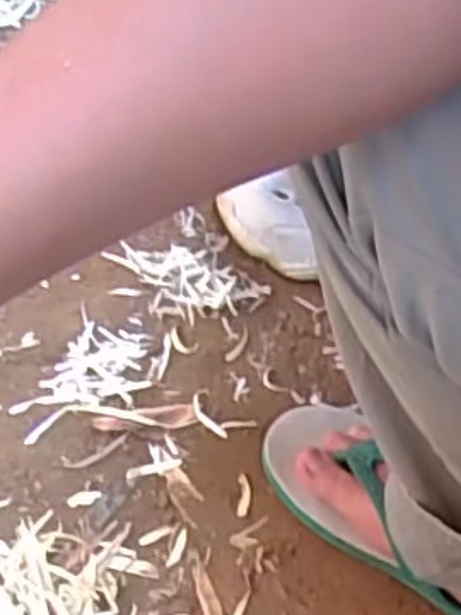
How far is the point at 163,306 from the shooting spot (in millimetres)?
746

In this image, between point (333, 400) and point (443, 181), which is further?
point (333, 400)

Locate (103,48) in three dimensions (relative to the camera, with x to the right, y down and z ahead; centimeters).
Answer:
(-3.4, -6.9, 26.4)

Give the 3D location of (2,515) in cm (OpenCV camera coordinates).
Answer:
(-15.8, 14.4, 65.5)

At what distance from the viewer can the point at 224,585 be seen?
639mm

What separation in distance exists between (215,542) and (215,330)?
16.8 centimetres

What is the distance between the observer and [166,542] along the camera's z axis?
0.654 metres

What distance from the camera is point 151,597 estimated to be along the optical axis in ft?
2.078

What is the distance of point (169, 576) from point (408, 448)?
0.200 meters

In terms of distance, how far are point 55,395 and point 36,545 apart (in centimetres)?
11.9

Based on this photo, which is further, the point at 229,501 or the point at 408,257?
the point at 229,501

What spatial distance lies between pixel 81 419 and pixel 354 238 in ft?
1.192

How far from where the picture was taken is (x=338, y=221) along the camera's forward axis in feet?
1.272

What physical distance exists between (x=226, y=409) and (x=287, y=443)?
0.051 m

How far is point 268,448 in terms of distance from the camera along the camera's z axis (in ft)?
2.229

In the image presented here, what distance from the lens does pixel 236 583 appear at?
0.641m

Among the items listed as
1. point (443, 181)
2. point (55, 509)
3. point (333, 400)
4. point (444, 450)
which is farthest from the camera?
point (333, 400)

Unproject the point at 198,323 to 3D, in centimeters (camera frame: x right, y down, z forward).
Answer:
(-2.5, 1.3, 74.6)

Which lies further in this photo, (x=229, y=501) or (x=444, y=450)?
(x=229, y=501)

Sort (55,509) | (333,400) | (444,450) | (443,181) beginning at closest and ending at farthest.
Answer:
(443,181)
(444,450)
(55,509)
(333,400)

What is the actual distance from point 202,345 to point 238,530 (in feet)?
0.484

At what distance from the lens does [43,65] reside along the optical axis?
0.265 m

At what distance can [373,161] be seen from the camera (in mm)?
345
